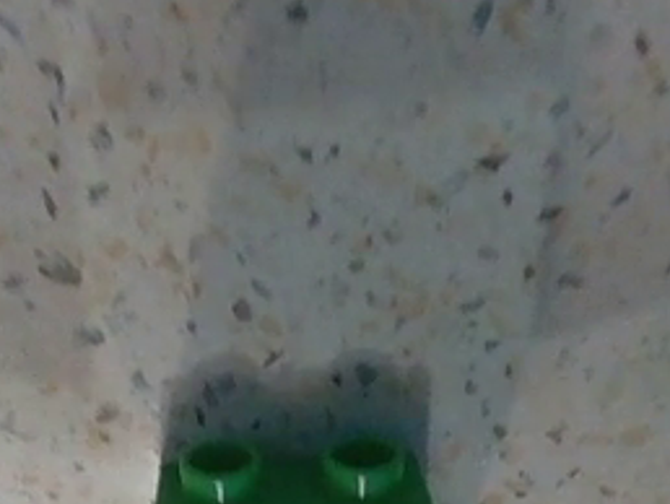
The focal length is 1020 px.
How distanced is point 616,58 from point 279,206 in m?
0.039

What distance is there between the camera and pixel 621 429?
0.125 m

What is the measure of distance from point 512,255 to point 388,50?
0.088 feet

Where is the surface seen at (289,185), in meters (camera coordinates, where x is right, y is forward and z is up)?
(-0.005, 0.112, 0.007)

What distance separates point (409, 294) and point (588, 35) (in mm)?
33

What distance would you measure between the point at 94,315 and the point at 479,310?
4.4cm

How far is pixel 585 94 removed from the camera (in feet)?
0.368

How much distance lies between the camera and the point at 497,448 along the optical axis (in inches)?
4.87

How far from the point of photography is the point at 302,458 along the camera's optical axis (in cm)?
11.8

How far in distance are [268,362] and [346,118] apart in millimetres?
29

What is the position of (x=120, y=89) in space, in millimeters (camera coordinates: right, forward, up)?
(-22, 107, 16)

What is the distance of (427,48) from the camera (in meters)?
0.109

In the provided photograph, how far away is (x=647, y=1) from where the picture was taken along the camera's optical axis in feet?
0.361

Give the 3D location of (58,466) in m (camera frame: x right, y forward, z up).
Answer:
(-0.033, 0.119, -0.026)

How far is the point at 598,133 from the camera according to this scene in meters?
0.113

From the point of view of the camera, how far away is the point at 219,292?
4.51 inches

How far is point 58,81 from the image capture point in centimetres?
10.6
